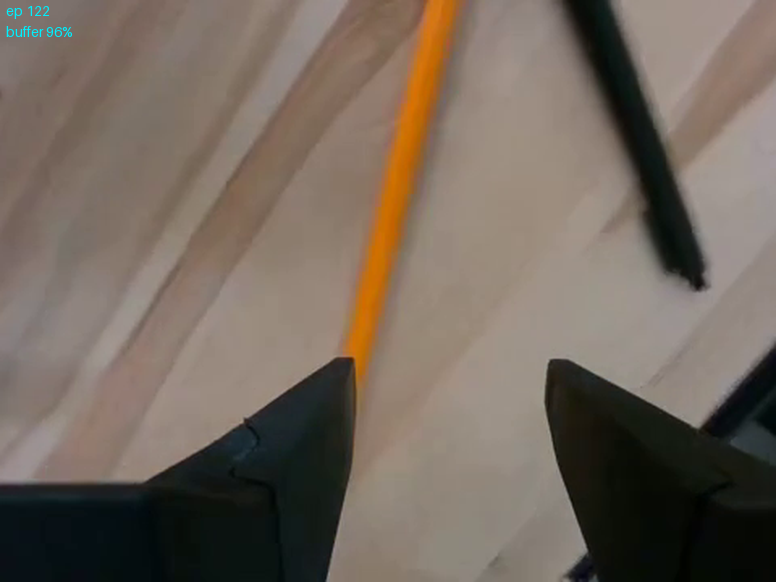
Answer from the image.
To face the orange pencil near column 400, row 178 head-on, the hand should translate 0.013 m left and 0.038 m up.
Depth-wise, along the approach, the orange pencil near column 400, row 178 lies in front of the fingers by 0.042 m.
